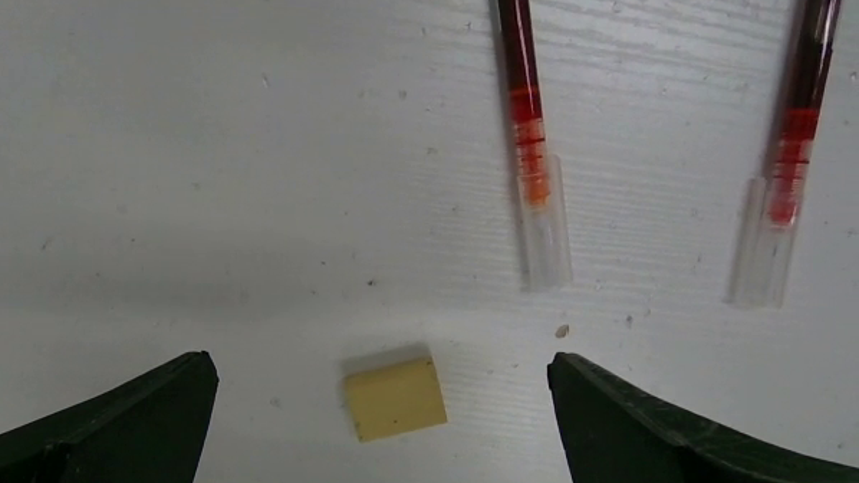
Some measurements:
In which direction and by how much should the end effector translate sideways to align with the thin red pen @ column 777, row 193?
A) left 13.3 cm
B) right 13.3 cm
B
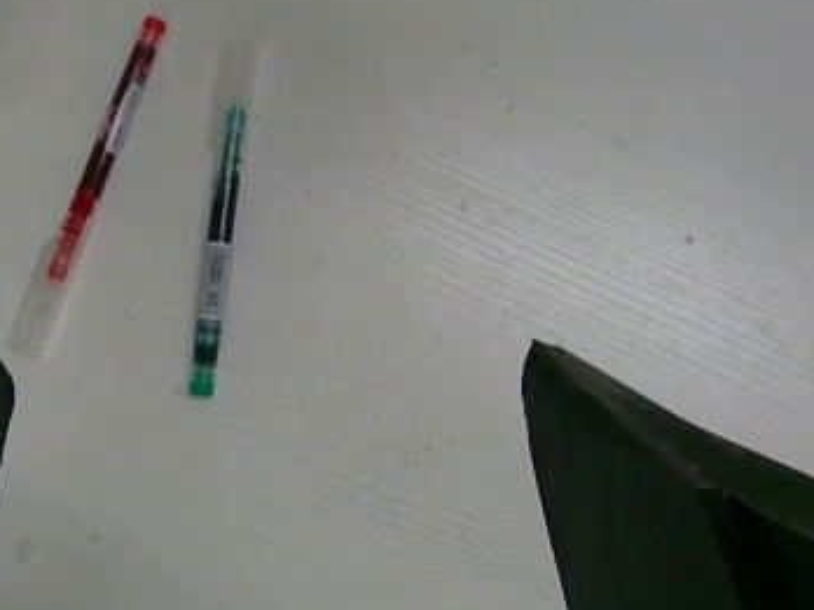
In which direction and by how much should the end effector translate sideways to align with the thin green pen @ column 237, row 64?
Left 1.7 cm
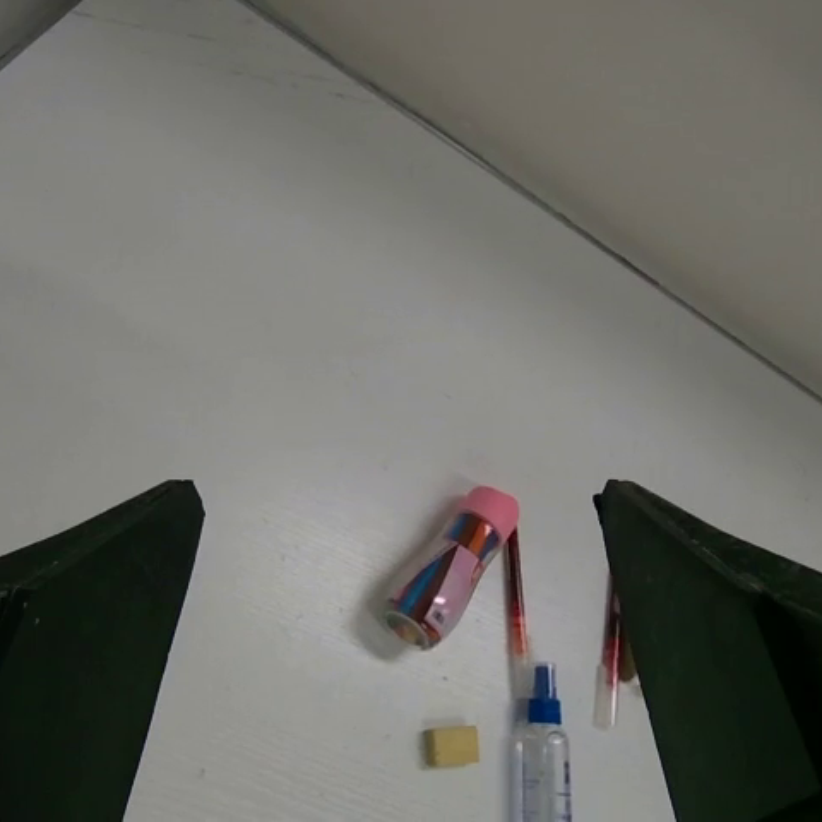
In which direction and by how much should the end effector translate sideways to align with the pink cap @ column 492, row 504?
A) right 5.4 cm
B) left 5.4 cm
A
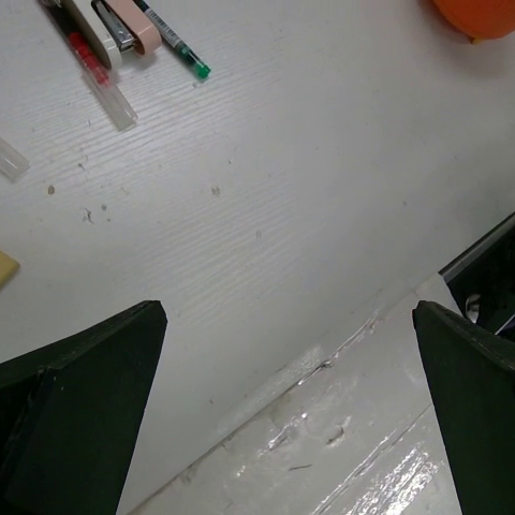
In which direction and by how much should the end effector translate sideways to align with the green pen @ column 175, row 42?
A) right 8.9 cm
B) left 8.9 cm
B
